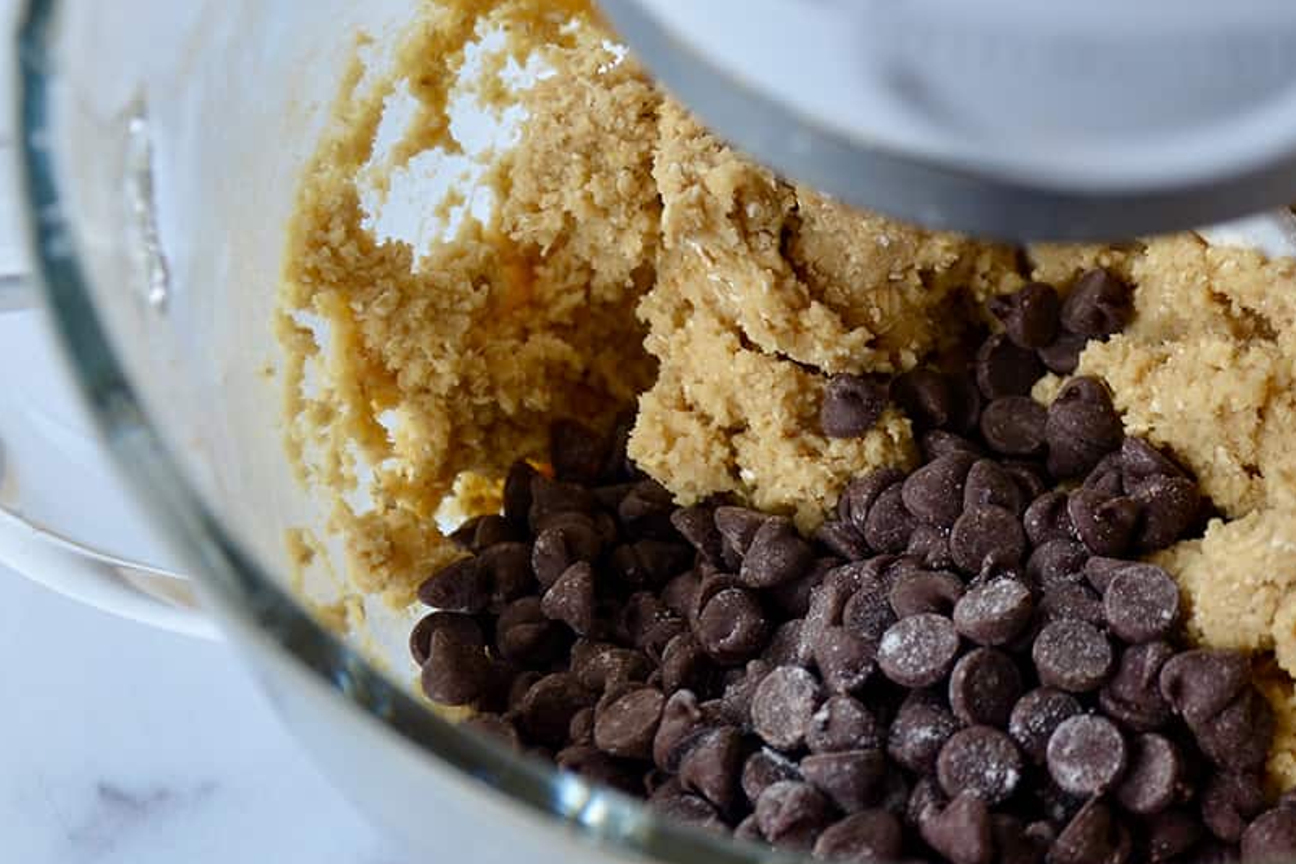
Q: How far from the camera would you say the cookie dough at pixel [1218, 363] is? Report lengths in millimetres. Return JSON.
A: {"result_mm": 353}
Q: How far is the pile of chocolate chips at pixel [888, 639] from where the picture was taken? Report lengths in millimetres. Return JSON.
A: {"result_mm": 345}
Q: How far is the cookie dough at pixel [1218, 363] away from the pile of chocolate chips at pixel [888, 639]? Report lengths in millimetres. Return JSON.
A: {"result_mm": 53}
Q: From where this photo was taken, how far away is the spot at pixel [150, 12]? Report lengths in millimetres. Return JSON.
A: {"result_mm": 328}
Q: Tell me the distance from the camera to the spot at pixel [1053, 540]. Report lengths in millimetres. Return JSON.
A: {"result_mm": 354}
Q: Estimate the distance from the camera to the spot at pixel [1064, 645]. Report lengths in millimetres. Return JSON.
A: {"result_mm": 342}
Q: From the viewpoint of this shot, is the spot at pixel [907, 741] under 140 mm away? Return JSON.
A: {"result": false}
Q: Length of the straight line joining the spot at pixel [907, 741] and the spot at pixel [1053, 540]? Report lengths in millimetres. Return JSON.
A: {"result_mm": 32}
